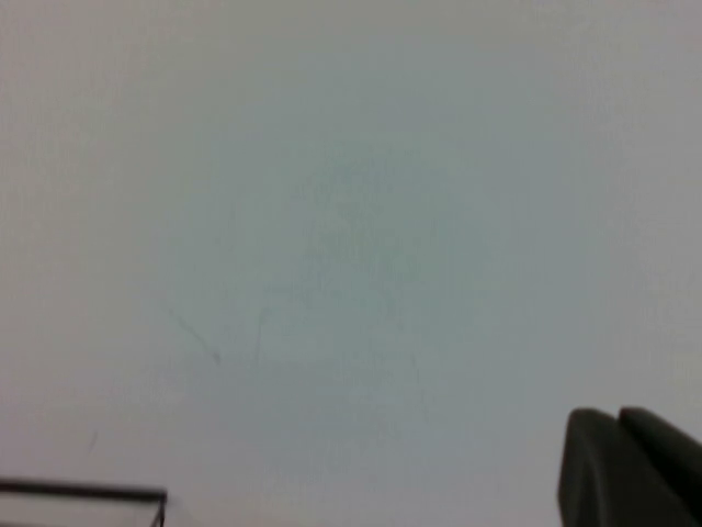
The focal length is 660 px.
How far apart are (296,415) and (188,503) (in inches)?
5.40

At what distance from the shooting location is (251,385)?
58.2cm

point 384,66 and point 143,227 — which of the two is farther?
point 143,227

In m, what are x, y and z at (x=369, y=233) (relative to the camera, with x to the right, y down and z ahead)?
(0.016, -0.037, 0.539)

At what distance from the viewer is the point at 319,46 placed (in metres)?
0.511

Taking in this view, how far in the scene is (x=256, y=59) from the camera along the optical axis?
0.517 m

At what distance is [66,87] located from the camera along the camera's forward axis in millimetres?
536

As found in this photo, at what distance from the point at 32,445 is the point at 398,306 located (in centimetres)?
36.2

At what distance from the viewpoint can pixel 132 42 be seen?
524mm

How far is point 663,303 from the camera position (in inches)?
21.03

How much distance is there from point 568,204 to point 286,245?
0.226 meters

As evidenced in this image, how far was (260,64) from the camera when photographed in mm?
518

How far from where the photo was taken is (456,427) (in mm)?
574

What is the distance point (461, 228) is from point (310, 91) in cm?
16.0

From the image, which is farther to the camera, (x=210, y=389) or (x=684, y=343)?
(x=210, y=389)

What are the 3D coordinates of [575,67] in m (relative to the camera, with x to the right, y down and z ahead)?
(0.169, -0.157, 0.500)

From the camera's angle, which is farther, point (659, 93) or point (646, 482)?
point (659, 93)
